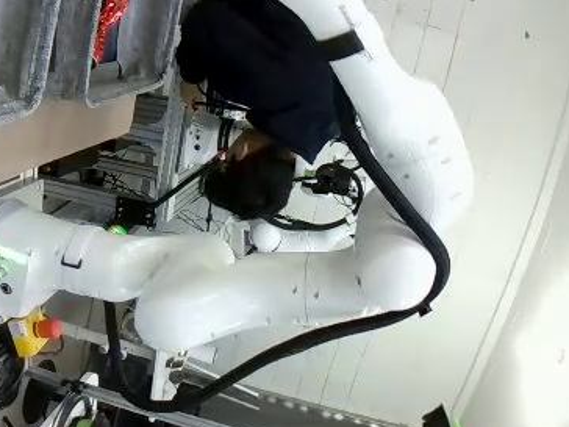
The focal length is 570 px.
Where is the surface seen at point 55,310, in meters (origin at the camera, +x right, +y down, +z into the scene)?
(-1.182, 0.486, 2.734)

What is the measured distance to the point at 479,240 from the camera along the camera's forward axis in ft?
11.796

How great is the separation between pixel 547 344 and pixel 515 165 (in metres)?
1.174

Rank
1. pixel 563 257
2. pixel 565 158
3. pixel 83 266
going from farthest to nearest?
pixel 565 158
pixel 563 257
pixel 83 266

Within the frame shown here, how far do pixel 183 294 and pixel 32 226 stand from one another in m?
0.299

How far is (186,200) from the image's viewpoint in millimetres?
2197

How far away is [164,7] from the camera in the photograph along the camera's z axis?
0.847 meters

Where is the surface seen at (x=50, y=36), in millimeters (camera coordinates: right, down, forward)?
(-230, -184, 522)

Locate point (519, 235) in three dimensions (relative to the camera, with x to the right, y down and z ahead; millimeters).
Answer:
(1559, 113, 3540)

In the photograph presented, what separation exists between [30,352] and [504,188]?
3.202m

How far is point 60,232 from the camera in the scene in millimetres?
841

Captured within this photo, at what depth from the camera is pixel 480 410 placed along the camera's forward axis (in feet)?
11.574

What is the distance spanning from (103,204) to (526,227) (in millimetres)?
2702

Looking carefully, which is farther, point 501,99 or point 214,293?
point 501,99

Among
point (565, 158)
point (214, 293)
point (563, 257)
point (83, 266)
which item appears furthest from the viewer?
point (565, 158)

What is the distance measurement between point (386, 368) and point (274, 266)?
11.142ft

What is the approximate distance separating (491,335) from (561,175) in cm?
119.8

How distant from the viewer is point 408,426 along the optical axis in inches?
155.49

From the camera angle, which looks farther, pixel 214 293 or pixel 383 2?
pixel 383 2

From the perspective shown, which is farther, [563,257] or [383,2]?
[383,2]

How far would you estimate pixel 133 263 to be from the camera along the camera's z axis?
2.731 feet

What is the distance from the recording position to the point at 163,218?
2.041 m

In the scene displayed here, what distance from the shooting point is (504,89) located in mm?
3367
